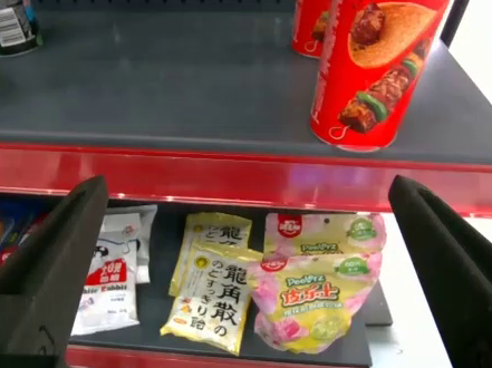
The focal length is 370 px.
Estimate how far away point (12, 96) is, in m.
0.334
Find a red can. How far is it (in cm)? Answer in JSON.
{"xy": [379, 31], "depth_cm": 20.5}
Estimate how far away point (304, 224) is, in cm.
52.9
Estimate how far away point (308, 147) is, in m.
0.269
